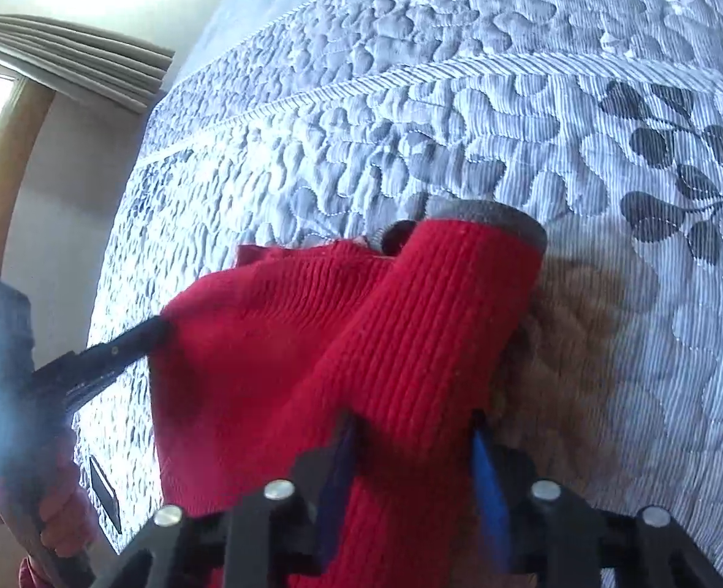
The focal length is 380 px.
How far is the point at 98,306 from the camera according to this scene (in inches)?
22.08

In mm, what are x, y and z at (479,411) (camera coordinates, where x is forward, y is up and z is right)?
(111, -37, 37)

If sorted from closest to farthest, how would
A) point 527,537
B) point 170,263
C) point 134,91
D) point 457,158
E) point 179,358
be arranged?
point 527,537 → point 457,158 → point 179,358 → point 170,263 → point 134,91

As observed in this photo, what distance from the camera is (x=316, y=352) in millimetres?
159

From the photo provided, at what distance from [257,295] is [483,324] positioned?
0.120m

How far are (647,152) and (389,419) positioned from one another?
14.9cm

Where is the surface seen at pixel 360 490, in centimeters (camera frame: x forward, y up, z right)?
(10.8, -6.2, -0.2)

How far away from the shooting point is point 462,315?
113 millimetres

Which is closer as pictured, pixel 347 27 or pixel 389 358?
pixel 389 358

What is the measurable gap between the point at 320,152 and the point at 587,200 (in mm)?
173

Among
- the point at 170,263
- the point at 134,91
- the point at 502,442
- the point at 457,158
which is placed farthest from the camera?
the point at 134,91

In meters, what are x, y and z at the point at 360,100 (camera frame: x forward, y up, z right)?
(0.232, 0.132, -0.004)

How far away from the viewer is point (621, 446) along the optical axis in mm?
104

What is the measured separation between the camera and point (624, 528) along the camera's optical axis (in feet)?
0.181

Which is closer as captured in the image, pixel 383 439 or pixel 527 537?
pixel 527 537

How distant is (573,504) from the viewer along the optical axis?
0.061 meters

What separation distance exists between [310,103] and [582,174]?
0.210 metres

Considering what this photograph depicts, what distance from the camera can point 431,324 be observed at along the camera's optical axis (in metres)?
0.114

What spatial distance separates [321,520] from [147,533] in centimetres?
4.1

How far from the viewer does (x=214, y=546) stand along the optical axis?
0.211 feet

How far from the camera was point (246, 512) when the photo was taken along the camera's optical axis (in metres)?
0.067

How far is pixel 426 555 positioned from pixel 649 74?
227 mm

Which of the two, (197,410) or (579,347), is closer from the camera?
(579,347)
